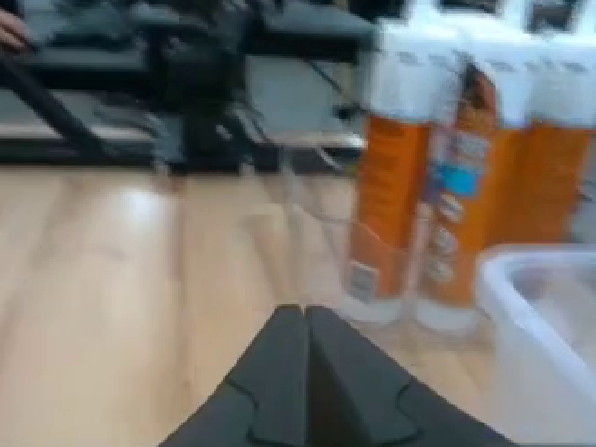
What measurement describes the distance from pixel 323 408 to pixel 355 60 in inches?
41.83

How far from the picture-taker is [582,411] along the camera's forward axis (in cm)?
18.5

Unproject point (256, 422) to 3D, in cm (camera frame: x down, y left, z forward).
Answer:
(2.1, 0.5, 6.2)

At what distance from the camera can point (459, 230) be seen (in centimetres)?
42.9

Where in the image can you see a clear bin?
(557, 364)

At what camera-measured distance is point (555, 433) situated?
21.0 cm

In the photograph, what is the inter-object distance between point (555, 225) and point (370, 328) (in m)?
0.155

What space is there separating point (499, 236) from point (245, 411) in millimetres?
404

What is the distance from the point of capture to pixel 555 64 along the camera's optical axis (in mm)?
396

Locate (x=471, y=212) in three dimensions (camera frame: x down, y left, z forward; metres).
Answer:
(-0.007, -0.120, 0.421)

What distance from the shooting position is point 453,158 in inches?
16.33

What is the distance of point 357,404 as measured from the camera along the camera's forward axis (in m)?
0.068

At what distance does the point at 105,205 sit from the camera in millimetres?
621

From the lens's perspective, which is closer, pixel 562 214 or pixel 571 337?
pixel 571 337

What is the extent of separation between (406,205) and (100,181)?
404mm

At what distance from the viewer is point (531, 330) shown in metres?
0.207

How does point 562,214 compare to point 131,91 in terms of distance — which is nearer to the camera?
point 562,214

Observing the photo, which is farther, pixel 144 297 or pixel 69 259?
pixel 69 259
